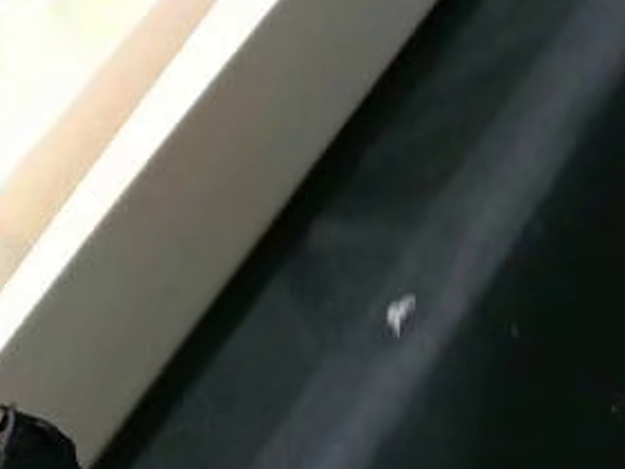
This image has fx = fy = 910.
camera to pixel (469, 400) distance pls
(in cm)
14.7 cm.
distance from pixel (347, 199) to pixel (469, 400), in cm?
5.6 cm.
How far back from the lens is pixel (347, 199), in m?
0.187 m.
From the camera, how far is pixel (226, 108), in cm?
18.3 cm.
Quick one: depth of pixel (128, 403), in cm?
17.6 cm.
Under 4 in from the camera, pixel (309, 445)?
No.
